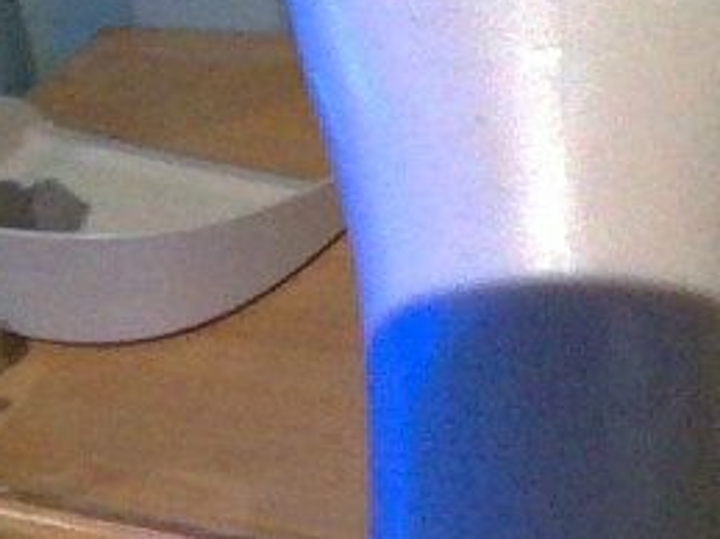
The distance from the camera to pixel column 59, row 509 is 41.8 cm.
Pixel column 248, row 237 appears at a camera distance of 48.8 cm.
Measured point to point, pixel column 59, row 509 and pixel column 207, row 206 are 20.5 cm apart.
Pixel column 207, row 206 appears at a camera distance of 57.8 cm.
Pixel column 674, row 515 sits 6.3 cm from the camera.
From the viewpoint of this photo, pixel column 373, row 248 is 7.3 cm away.
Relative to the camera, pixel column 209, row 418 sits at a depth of 44.9 cm.
